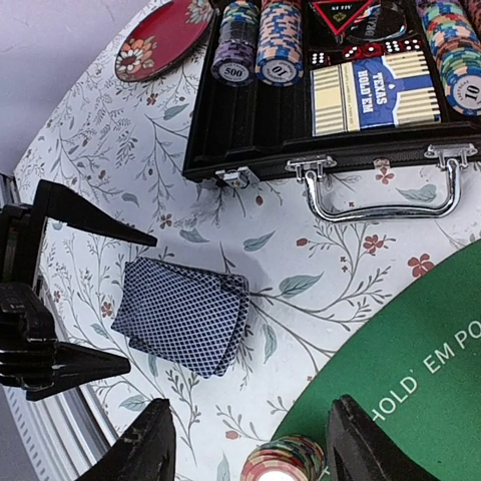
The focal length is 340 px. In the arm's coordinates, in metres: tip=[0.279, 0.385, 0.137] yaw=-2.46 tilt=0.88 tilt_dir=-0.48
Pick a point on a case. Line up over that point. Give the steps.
Case: pixel (250, 135)
Spot straight below the gripper: (335, 379)
Offset right in the image ≈ -0.044 m
Offset up in the image ≈ 0.179 m
Image right, in the arm's axes = (cos(yaw), sin(yaw)) = (cos(-2.46), sin(-2.46)) = (-0.777, -0.630)
Image up, in the arm's axes = (-sin(yaw), cos(yaw)) = (0.630, -0.777)
Move = offset right * image right + offset up * image up = -0.044 * (-0.777, -0.630) + 0.179 * (0.630, -0.777) = (0.147, -0.111) m
Goal = tip + move = (0.279, 0.385) + (0.147, -0.111) = (0.426, 0.274) m
Distance to move = sqrt(0.147^2 + (-0.111)^2) = 0.184 m
Lined up to begin with (within 0.02 m)? 0.184 >= 0.02, so no
